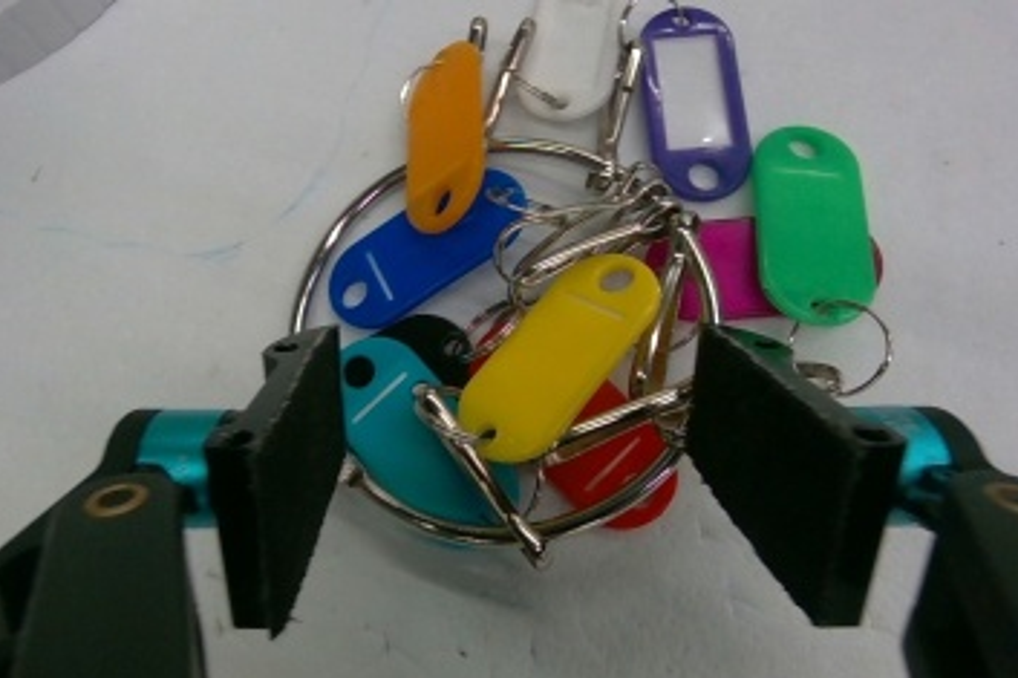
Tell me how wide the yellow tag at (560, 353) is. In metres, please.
Approximately 0.019 m.
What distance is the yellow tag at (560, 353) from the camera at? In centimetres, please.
11.3 cm or so.
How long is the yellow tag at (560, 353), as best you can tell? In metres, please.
close to 0.046 m
